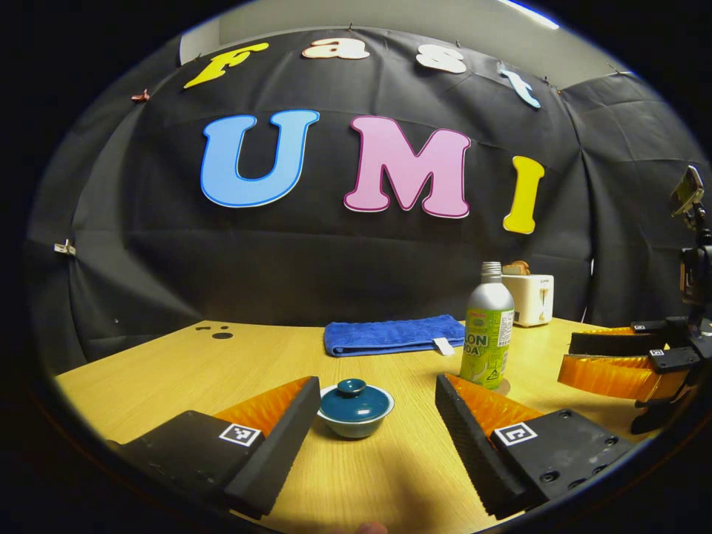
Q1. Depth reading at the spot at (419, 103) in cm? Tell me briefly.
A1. Looking through the camera, the spot at (419, 103) is about 61.8 centimetres away.

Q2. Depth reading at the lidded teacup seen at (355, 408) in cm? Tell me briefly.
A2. Looking through the camera, the lidded teacup seen at (355, 408) is about 18.7 centimetres away.

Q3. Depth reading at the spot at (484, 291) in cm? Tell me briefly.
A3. Looking through the camera, the spot at (484, 291) is about 26.1 centimetres away.

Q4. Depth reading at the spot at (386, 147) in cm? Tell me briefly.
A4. Looking through the camera, the spot at (386, 147) is about 61.9 centimetres away.

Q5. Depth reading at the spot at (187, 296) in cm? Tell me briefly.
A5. Looking through the camera, the spot at (187, 296) is about 60.9 centimetres away.

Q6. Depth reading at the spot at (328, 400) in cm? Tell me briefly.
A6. Looking through the camera, the spot at (328, 400) is about 19.9 centimetres away.

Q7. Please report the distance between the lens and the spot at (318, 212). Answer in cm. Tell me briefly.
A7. The spot at (318, 212) has a depth from the camera of 62.1 centimetres.

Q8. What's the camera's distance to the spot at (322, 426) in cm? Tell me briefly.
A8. The camera is separated from the spot at (322, 426) by 20.4 centimetres.

